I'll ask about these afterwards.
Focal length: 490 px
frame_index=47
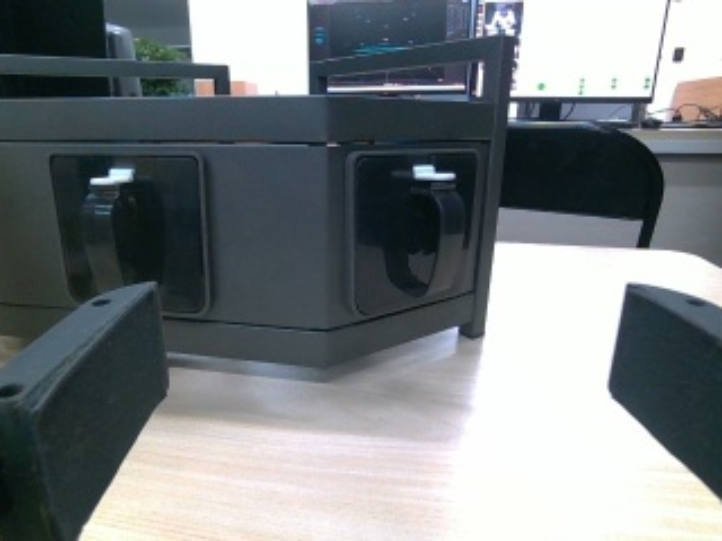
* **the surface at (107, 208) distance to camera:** 6.6 inches.
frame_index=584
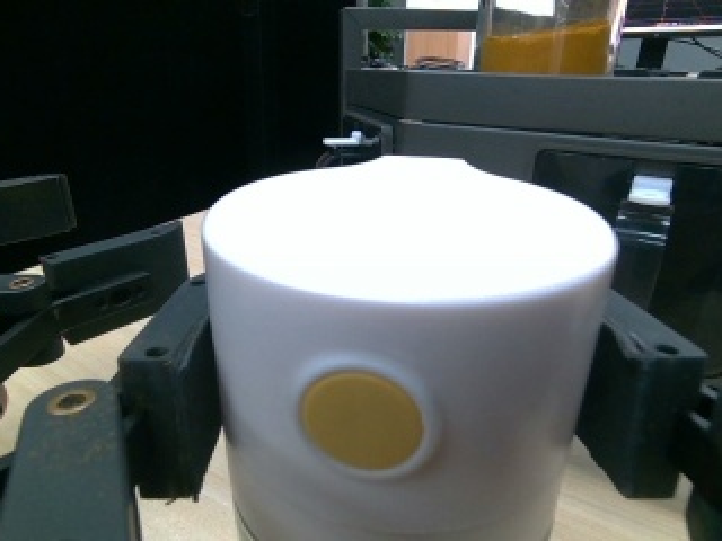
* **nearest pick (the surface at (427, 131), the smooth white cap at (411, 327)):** The smooth white cap at (411, 327).
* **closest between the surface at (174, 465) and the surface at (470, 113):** The surface at (174, 465).
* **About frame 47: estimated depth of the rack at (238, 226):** 7.3 inches.
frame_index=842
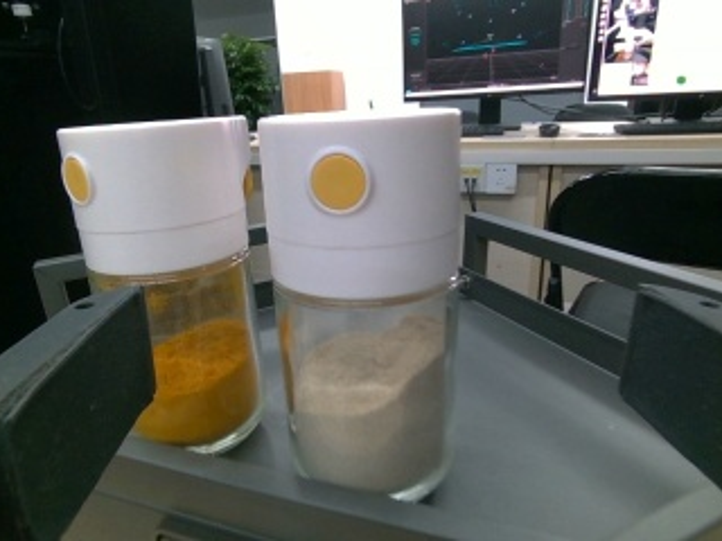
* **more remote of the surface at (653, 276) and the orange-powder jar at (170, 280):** The surface at (653, 276).
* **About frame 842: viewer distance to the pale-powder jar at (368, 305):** 5.9 inches.
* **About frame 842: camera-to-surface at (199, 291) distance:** 7.3 inches.
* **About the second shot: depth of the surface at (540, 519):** 3.1 inches.
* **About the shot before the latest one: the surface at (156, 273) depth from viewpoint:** 6.5 inches.
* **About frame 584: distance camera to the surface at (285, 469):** 2.7 inches.
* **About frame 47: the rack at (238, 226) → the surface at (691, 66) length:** 157.4 inches.
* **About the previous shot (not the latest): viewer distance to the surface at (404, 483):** 2.5 inches.
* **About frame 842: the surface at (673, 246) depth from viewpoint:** 31.8 inches.
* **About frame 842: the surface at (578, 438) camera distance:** 8.8 inches.
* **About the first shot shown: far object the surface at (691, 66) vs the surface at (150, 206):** The surface at (691, 66).
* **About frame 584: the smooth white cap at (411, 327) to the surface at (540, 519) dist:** 1.8 inches.
